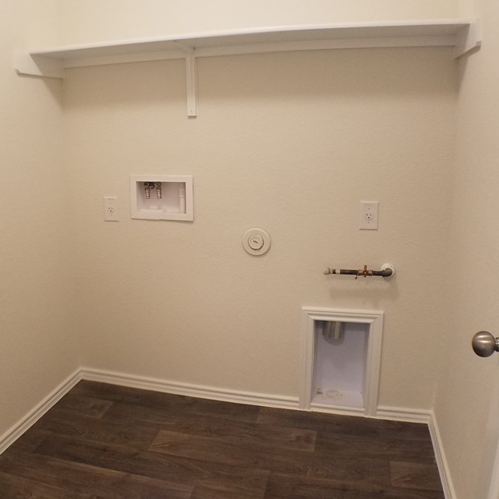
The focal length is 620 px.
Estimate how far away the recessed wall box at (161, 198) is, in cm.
286.7
